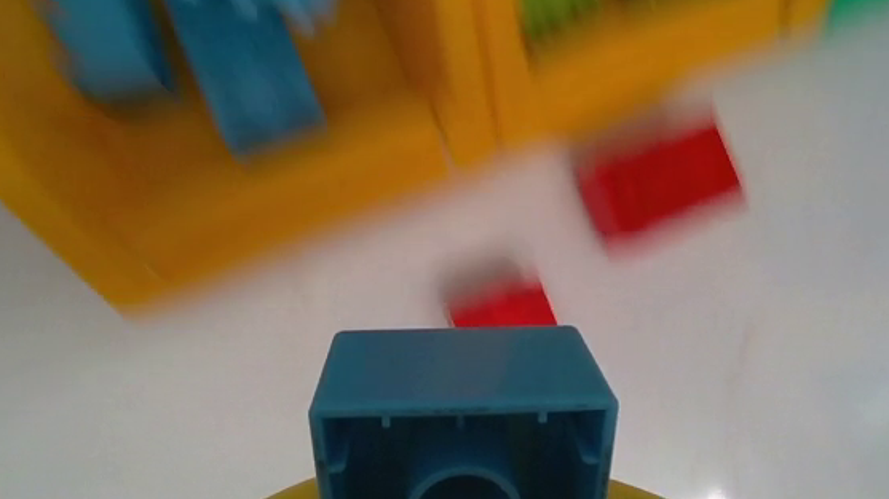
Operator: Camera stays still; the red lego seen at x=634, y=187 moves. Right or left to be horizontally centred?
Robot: Left
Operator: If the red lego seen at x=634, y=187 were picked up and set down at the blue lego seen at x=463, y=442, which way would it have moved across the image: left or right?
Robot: Left
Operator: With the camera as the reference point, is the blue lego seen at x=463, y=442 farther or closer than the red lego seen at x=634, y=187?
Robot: Closer
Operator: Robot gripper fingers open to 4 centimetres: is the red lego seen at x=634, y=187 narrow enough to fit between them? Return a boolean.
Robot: True
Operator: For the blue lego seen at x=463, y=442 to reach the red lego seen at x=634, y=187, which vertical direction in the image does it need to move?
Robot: Up
